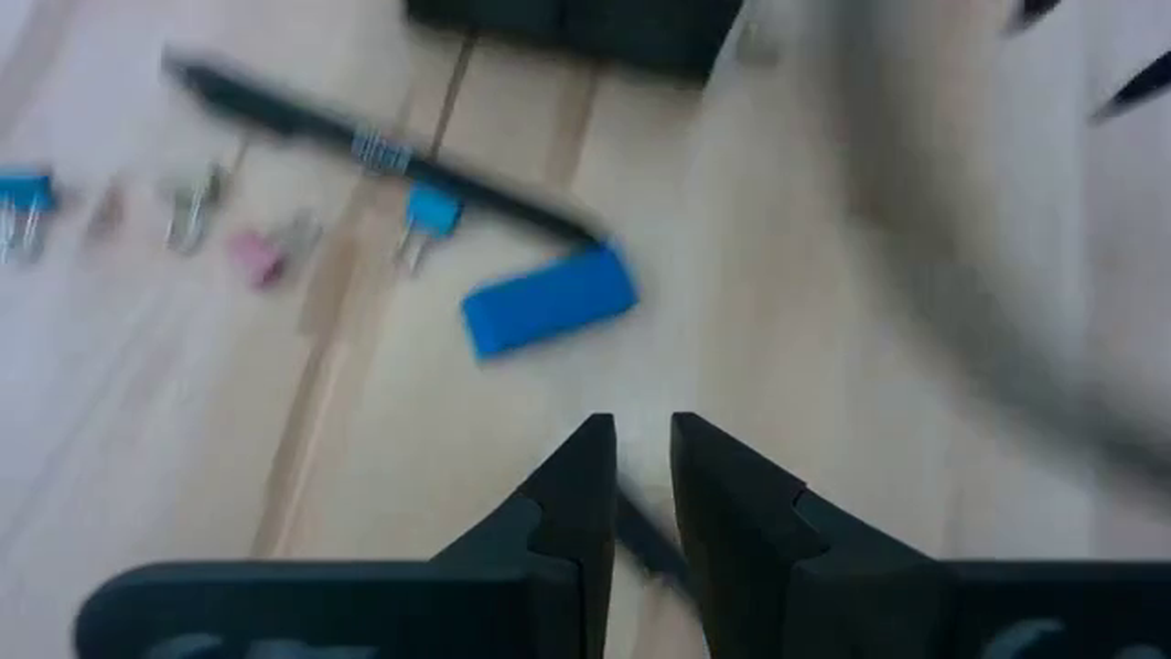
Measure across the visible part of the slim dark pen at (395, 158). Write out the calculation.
True span ≈ 14.6 cm
Edges: (163, 68), (599, 238)
Span in the image = √((599 − 163)² + (238 − 68)²) = 468 px
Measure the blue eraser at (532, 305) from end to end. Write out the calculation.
True span ≈ 5.0 cm
Edges: (466, 328), (627, 273)
Span in the image = √((627 − 466)² + (328 − 273)²) = 170 px
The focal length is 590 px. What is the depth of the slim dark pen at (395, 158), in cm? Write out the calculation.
Distance = focal length × true span / span in the image = 590 × 14.6 / 468 = 18.4 cm
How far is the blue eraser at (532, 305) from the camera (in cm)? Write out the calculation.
Distance = focal length × true span / span in the image = 590 × 5.0 / 170 = 17.4 cm
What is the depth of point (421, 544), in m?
0.158
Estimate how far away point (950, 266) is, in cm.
20.0
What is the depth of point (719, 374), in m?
0.180
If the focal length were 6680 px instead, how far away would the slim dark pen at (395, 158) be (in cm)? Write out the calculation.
Distance = focal length × true span / span in the image = 6680 × 14.6 / 468 = 208.4 cm
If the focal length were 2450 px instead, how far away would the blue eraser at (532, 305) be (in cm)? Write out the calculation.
Distance = focal length × true span / span in the image = 2450 × 5.0 / 170 = 72.1 cm
